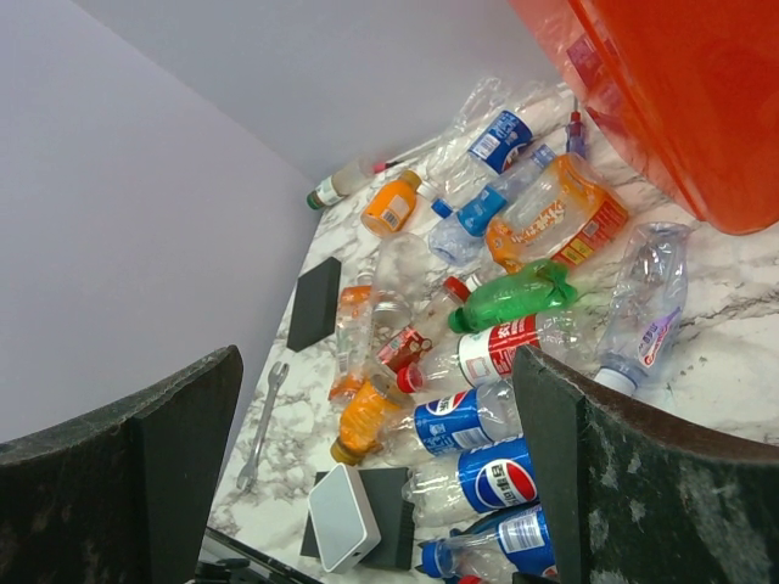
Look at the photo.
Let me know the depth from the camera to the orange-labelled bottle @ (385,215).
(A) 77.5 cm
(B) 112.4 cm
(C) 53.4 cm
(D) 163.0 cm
A

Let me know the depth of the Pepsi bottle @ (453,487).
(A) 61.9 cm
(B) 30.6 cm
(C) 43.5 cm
C

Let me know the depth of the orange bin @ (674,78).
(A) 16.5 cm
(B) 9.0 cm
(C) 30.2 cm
C

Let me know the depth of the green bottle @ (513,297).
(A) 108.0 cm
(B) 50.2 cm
B

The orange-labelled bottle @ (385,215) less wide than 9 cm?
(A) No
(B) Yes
B

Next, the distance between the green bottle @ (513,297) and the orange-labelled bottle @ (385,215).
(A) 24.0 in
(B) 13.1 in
B

